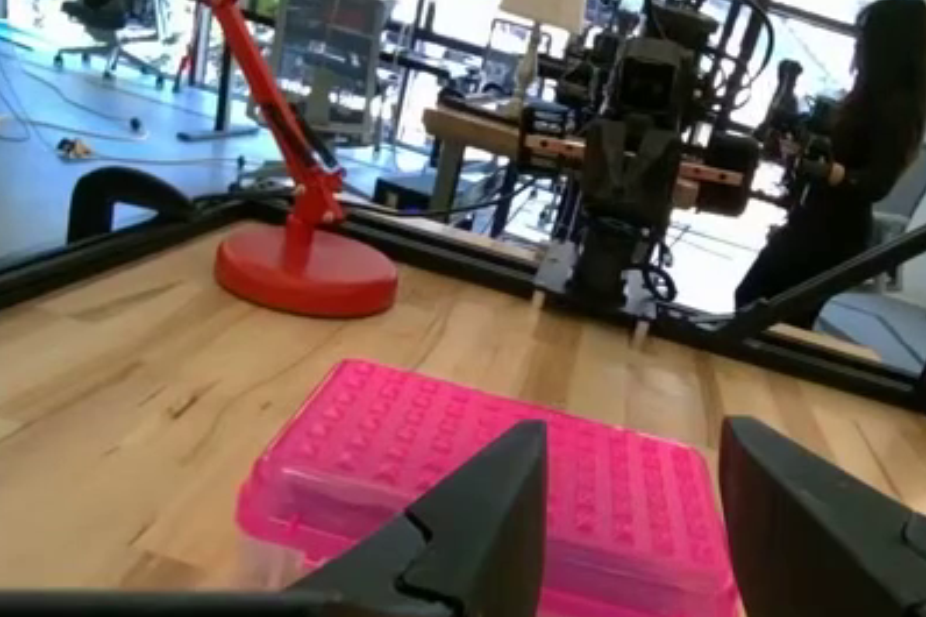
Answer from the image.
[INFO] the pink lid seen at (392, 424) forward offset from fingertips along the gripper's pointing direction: 21.3 cm
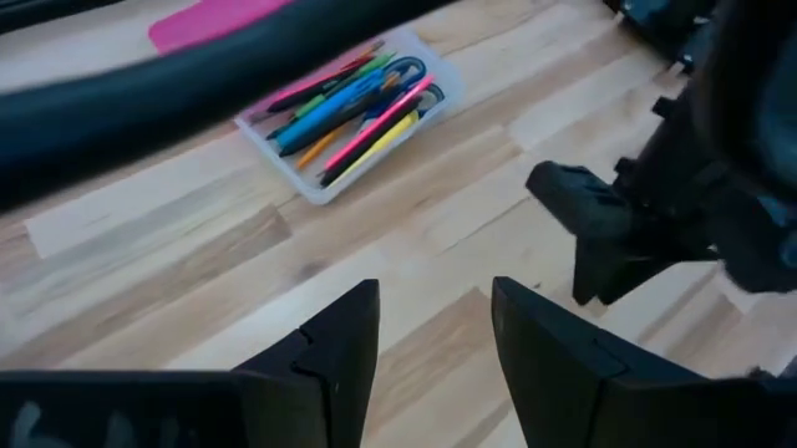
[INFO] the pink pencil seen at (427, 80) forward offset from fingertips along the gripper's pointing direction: 36.6 cm
